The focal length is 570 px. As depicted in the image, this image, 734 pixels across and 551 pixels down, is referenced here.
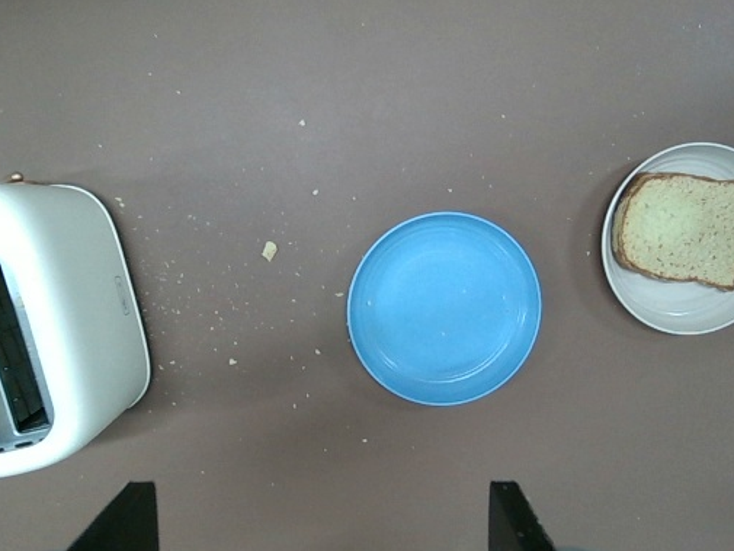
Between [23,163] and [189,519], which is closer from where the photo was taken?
[23,163]

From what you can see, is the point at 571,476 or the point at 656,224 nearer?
the point at 656,224

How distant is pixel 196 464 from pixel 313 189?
31.7 centimetres

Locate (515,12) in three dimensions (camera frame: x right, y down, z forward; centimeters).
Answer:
(15.0, -26.6, 57.0)

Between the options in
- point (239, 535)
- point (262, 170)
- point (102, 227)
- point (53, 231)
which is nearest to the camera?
point (53, 231)

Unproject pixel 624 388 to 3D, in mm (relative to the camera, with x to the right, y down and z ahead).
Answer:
(284, 125, 622)

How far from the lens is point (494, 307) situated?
0.60 metres

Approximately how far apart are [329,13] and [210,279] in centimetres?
29.2

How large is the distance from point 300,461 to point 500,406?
0.23 meters

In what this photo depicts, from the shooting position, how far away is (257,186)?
571mm

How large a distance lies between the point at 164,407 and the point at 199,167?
9.94 inches

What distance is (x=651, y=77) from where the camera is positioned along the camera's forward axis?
58.7cm

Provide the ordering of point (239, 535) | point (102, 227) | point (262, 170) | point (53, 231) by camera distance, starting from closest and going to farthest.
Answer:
point (53, 231) → point (102, 227) → point (262, 170) → point (239, 535)

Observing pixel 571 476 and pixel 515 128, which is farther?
pixel 571 476

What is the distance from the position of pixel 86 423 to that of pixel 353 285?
0.27m

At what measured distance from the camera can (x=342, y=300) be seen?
1.935ft

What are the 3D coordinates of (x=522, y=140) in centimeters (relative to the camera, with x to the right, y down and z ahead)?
(16.1, -14.0, 58.5)

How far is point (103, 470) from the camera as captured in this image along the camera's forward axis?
59.0cm

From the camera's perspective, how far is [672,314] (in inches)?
23.86

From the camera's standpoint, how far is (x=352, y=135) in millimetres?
572

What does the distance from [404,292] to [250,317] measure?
16.2 centimetres

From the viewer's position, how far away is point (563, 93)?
1.912 ft

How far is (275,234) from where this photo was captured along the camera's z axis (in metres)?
0.58
